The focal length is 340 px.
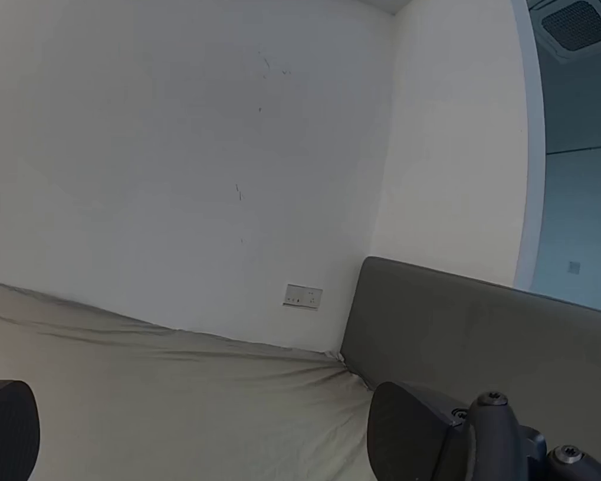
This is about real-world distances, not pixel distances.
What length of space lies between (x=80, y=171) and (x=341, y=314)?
4.531ft

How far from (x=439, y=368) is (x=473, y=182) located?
0.616 m

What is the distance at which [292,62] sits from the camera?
1466 mm

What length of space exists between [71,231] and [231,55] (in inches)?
42.81

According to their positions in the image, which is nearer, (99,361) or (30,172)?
(99,361)

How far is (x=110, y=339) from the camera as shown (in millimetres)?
1036

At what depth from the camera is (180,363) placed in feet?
3.465

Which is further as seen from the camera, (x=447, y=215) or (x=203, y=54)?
(x=203, y=54)

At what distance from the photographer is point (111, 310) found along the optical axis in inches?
50.00

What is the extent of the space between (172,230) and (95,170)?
431 millimetres

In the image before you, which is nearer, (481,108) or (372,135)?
(481,108)

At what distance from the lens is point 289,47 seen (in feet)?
4.775

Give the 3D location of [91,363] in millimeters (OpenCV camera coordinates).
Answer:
(-610, 389, 829)

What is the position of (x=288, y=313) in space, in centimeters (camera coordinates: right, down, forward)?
(-5.0, 33.5, 153.8)

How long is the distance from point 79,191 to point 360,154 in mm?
1312

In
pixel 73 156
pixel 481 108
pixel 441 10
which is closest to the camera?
pixel 481 108

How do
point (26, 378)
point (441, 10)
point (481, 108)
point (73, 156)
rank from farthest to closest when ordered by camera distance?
point (441, 10) → point (73, 156) → point (481, 108) → point (26, 378)

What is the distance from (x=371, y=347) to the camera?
135.5 cm

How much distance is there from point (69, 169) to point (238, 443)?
1.252m

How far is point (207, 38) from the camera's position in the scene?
1.323 meters

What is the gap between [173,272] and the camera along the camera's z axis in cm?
135.3

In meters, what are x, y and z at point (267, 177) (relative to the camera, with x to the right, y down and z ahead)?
(-0.141, -0.276, 1.460)

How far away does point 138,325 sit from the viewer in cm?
125.2
